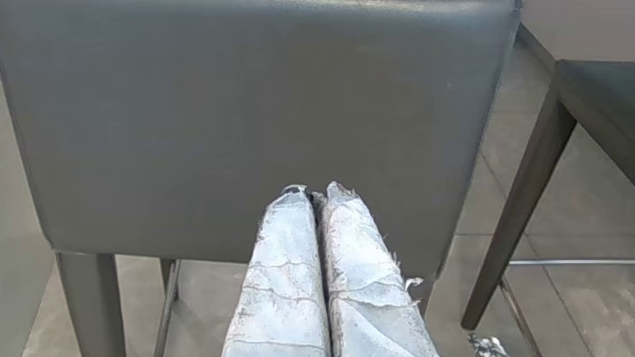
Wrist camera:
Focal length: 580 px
Q1. From the camera, how far is the spot at pixel x=326, y=42?
(1) 390 mm (2) 201 mm (3) 104 mm
A1. (1)

Q2. How far does the spot at pixel x=315, y=63 lie from the point of view of this shot?
(1) 192 mm (2) 45 mm (3) 398 mm (4) 93 mm
A2. (3)

Q3. Can you tell me which is farther away, the spot at pixel x=45, y=337 or the spot at pixel x=32, y=21?
(1) the spot at pixel x=45, y=337 (2) the spot at pixel x=32, y=21
A3. (1)

Q4. Estimate depth: the spot at pixel x=281, y=38.
(1) 388 mm (2) 838 mm
A4. (1)

Q5. Taking depth into account, what's the distance between the spot at pixel x=32, y=21 and the spot at pixel x=187, y=291?
(1) 3834 mm (2) 2325 mm (3) 854 mm (4) 1409 mm
A5. (3)

Q6. Is the spot at pixel x=187, y=291 farther from the camera than the spot at pixel x=623, y=222?
(1) Yes (2) No
A6. (2)

Q7. How much is the distance from the spot at pixel x=281, y=38 to the spot at pixel x=326, y=42?
(1) 7 mm (2) 12 mm (3) 30 mm (4) 19 mm
A7. (3)

